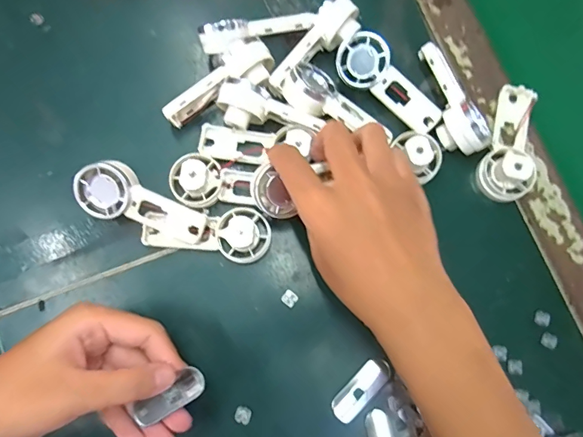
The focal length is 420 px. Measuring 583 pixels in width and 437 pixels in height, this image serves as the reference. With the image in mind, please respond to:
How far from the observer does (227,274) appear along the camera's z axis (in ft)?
1.05

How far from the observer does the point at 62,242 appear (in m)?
0.32

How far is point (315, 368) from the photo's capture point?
306 mm

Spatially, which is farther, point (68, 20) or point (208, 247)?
point (68, 20)

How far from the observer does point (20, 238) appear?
324mm

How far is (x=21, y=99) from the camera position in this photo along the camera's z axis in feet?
1.13

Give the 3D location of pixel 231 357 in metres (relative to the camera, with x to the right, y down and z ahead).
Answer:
(-0.044, 0.102, 0.310)

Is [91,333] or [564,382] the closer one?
[91,333]

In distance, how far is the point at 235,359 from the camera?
310 millimetres

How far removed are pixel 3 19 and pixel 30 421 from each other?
1.049ft

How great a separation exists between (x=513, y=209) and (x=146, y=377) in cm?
29.0

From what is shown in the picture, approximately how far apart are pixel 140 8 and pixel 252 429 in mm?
347

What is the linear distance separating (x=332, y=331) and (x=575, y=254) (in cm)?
19.6

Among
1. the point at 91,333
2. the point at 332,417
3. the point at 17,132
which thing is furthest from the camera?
the point at 17,132

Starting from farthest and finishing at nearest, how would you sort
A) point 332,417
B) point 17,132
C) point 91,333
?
point 17,132
point 332,417
point 91,333

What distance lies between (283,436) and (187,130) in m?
0.24

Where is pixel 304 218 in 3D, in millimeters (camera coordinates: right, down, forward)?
(8, 0, 256)

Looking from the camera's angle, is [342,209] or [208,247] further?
[208,247]

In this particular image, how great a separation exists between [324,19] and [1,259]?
0.30 metres

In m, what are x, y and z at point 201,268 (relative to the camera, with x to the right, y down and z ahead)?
(-0.067, 0.037, 0.319)

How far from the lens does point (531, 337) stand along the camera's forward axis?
0.31 metres

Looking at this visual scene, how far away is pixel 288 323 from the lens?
0.31 meters

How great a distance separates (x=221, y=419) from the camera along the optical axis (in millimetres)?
300
